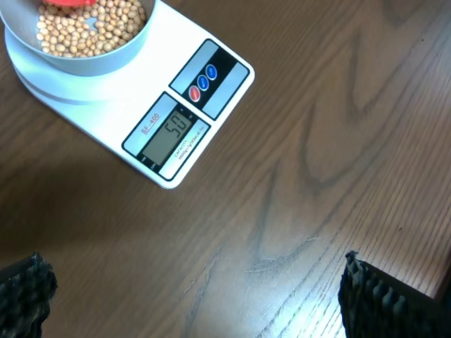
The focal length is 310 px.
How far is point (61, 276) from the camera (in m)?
0.260
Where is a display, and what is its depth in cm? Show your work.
Location: (175, 128)
Edges: (150, 159), (184, 116)
Size in pixels = sqrt((184 - 150)^2 + (159 - 116)^2) = 55 px
Actual size ≈ 5.1 cm
Distance from the camera = focal length * actual size / size in pixels = 310 * 5.1 / 55 = 28.7 cm
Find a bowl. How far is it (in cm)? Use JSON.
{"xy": [108, 61], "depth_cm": 23.3}
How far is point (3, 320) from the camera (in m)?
0.076
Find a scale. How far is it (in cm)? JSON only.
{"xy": [152, 108], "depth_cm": 28.0}
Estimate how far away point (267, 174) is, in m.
0.302
